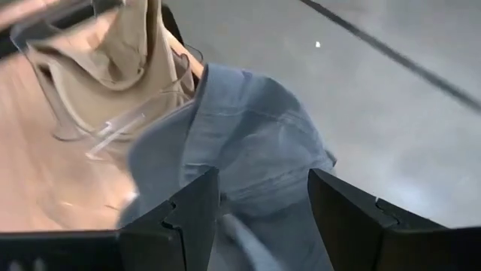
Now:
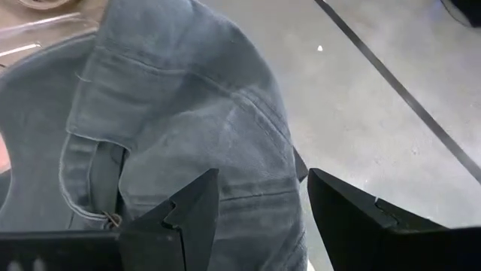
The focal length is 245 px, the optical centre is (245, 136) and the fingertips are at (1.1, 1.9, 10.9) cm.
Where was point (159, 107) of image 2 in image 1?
[231, 135]
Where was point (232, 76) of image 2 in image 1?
[273, 106]
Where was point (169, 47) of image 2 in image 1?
[235, 101]
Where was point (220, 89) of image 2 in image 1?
[267, 116]
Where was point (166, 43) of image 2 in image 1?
[233, 99]
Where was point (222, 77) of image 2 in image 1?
[266, 108]
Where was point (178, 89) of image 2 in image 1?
[241, 121]
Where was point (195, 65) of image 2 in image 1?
[249, 105]
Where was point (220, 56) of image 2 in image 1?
[263, 97]
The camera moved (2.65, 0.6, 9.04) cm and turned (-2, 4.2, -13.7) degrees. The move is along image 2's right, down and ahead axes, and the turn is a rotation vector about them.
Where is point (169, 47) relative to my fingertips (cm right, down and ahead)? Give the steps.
In image 1: (235, 101)
Lens distortion: small
With the camera's turn undone = (235, 101) rotated by (2, -4.2, 13.7) degrees = (227, 89)
Shift in x = 227 − 169 = 58 px
Pixels from centre = 227 − 245 = -18 px
Depth = (focal length × move right − pixels from centre × move ahead) ÷ shift = (245 × 2.65 − (-18) × 9.04) ÷ 58 = (649.25 − (-162.72)) ÷ 58 = 811.97 ÷ 58 = 14.0 cm
Right of the camera = (x − centre x) × depth ÷ focal length = (169 − 245) × 14.0 ÷ 245 = -4.3 cm
Down from the camera = (y − centre y) × depth ÷ focal length = (47 − 136) × 14.0 ÷ 245 = -5.1 cm
From the fingertips = (right, down, depth) − fingertips = (-4.3, -5.1, 14.0) − (1.1, 1.9, 10.9) = (-5.4, -7.0, 3.1) cm
If I closed now, would that point be between the fingertips? no
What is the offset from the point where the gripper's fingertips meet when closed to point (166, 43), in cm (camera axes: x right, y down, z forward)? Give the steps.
In image 1: (233, 99)
Lens distortion: small
With the camera's turn undone = (233, 99) rotated by (2, -4.2, 13.7) degrees = (225, 86)
Shift in x = 225 − 166 = 59 px
Pixels from centre = 225 − 245 = -20 px
Depth = (focal length × move right − pixels from centre × move ahead) ÷ shift = (245 × 2.65 − (-20) × 9.04) ÷ 59 = (649.25 − (-180.8)) ÷ 59 = 830.05 ÷ 59 = 14.1 cm
Right of the camera = (x − centre x) × depth ÷ focal length = (166 − 245) × 14.1 ÷ 245 = -4.5 cm
Down from the camera = (y − centre y) × depth ÷ focal length = (43 − 136) × 14.1 ÷ 245 = -5.4 cm
From the fingertips = (right, down, depth) − fingertips = (-4.5, -5.4, 14.1) − (1.1, 1.9, 10.9) = (-5.6, -7.3, 3.2) cm
If I closed now, would that point be between the fingertips? no
